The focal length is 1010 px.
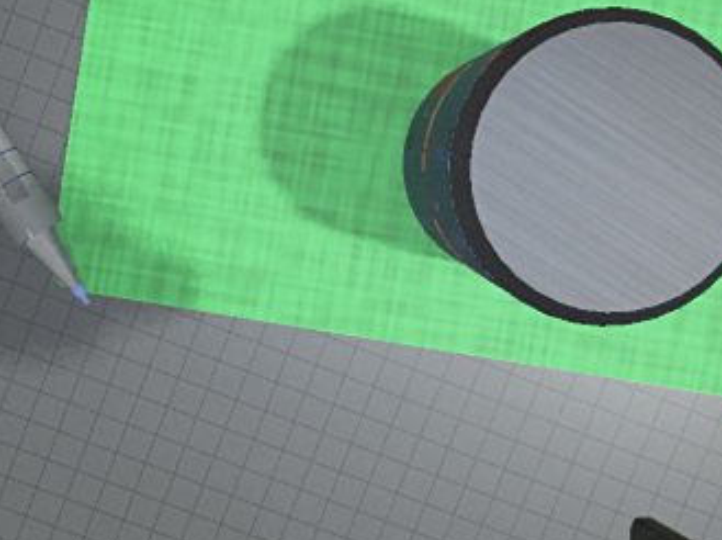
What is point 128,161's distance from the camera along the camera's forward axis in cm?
33.2

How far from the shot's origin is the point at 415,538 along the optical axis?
0.356 meters

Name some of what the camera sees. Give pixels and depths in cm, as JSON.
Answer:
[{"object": "can", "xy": [591, 165], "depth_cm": 23.1}]

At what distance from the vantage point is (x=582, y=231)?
0.233 m

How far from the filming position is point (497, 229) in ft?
0.760

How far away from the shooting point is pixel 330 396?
348 millimetres

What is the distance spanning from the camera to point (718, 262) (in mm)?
236

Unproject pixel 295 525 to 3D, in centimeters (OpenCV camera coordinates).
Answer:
(-2.3, 8.8, 35.2)

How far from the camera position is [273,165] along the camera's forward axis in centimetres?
33.6

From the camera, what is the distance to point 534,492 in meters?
0.357
